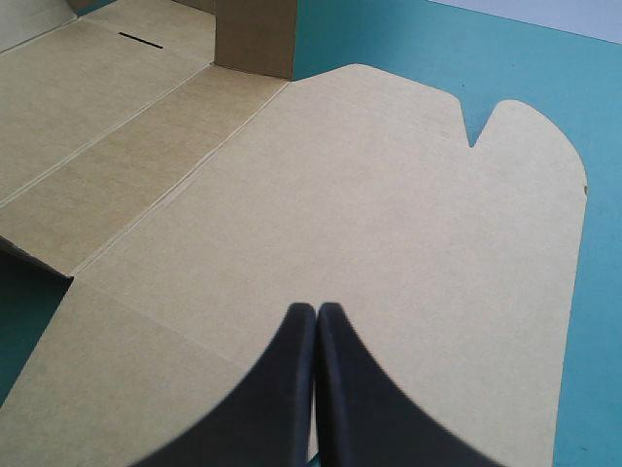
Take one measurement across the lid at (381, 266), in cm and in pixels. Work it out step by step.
Real span ≈ 33.5 cm
Opposite edges: (88, 266), (574, 266)
Span in pixels = 574 - 88 = 486 px
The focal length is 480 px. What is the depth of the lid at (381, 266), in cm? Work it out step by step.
Depth = focal length * real span / span in pixels = 480 * 33.5 / 486 = 33.1 cm
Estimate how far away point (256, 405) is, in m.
0.075
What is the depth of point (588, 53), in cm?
60.0
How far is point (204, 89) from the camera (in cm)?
46.3
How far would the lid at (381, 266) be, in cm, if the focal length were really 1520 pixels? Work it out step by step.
Depth = focal length * real span / span in pixels = 1520 * 33.5 / 486 = 104.8 cm
